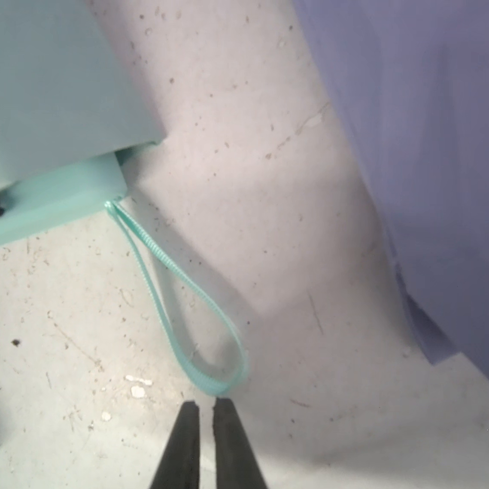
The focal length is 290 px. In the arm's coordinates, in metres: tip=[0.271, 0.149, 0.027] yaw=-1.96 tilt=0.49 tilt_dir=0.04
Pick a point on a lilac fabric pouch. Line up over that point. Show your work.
Lilac fabric pouch: pixel (474, 90)
Where the gripper would land: (214, 398)
Gap right in the picture ≈ 0.058 m
Gap up in the picture ≈ 0.081 m
Picture right, in the arm's axes = (cos(yaw), sin(yaw)) = (cos(-1.96), sin(-1.96)) = (-0.379, -0.925)
Picture up, in the arm's axes = (-sin(yaw), cos(yaw)) = (0.925, -0.379)
Move = gap right · picture right + gap up · picture up = 0.058 · (-0.379, -0.925) + 0.081 · (0.925, -0.379) = (0.053, -0.084) m
Target = tip + move = (0.271, 0.149) + (0.053, -0.084) = (0.324, 0.065) m
Length of the move = √(0.053² + (-0.084)²) = 0.099 m
Lined up before the move (within 0.02 m)? 0.099 ≥ 0.02, so no
